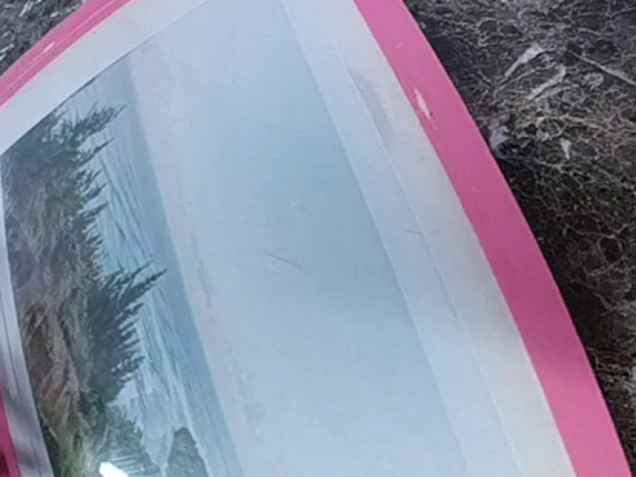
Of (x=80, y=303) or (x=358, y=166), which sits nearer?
(x=358, y=166)

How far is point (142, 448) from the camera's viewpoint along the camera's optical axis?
25.5cm

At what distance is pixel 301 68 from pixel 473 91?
0.09 meters

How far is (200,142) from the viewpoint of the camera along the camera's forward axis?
0.28m

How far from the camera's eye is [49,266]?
0.31 metres

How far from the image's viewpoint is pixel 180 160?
0.914 feet

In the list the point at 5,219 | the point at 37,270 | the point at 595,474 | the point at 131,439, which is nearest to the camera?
the point at 595,474

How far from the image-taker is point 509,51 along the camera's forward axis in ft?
0.74

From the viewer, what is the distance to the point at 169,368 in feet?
0.84

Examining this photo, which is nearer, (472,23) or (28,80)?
(472,23)

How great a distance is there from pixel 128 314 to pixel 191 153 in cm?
9.4

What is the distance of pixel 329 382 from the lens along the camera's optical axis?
0.729 feet

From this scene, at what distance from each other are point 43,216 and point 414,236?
247mm

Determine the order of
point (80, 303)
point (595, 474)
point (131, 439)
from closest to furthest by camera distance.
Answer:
point (595, 474), point (131, 439), point (80, 303)

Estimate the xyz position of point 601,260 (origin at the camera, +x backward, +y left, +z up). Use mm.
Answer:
(-194, -116, -7)

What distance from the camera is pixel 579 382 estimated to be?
0.18 metres

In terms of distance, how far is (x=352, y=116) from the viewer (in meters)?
0.24

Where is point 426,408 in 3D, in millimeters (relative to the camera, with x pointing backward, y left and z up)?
(-203, -44, -69)

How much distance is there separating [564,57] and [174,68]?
0.21m

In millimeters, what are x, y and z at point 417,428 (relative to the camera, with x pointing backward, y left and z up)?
(-203, -40, -77)

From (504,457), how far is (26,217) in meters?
0.33

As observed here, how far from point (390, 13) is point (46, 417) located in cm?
30.8

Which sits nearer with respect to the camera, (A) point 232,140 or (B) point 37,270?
(A) point 232,140
